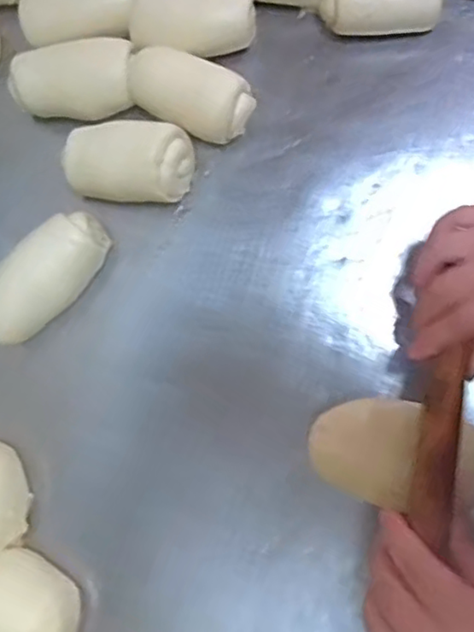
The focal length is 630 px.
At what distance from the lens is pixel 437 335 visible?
0.372m

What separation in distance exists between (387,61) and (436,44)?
0.044 metres

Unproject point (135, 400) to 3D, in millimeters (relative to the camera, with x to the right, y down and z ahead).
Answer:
(-71, 57, 482)

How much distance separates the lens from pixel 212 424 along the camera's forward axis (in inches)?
18.50

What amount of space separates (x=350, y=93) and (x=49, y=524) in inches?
14.94

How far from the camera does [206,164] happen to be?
0.492m

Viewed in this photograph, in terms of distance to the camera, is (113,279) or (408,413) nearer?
(408,413)

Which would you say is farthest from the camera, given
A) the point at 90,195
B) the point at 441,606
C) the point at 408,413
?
the point at 90,195

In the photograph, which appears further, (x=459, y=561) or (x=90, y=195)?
(x=90, y=195)

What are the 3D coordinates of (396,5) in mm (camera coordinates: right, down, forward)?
(124, -242, 456)

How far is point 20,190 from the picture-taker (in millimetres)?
528

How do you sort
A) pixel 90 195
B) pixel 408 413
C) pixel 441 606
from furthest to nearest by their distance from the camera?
pixel 90 195
pixel 408 413
pixel 441 606

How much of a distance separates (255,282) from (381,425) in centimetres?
13.4

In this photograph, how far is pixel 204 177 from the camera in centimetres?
49.1

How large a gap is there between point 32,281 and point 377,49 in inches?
12.49

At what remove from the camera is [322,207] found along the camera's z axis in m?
0.475

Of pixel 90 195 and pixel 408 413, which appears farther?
pixel 90 195

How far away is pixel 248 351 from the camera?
0.469m

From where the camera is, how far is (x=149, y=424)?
47.8 centimetres

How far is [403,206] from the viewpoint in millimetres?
470

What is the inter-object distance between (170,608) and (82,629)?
5.6cm

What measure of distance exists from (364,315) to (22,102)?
313 mm

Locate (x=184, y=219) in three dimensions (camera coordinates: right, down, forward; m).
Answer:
(-0.040, -0.075, 0.488)
